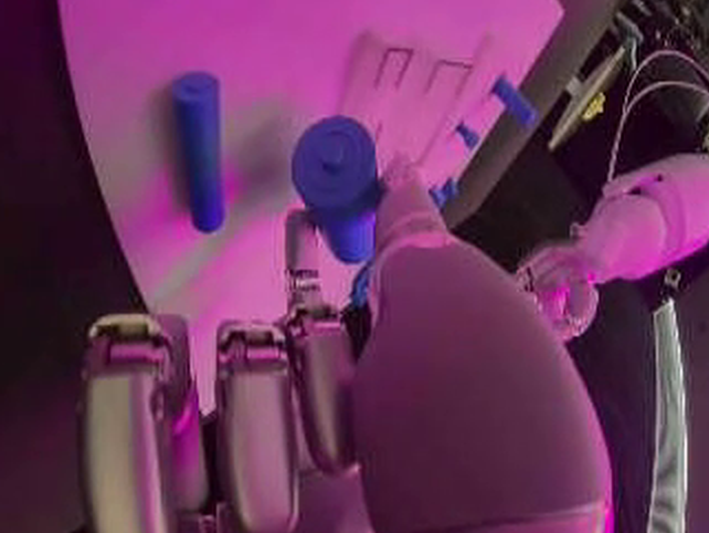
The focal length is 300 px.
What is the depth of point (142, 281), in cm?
11.1
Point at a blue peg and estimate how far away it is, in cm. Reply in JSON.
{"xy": [197, 149], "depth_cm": 7.7}
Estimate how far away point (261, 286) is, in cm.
19.8
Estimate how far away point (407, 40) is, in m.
0.128
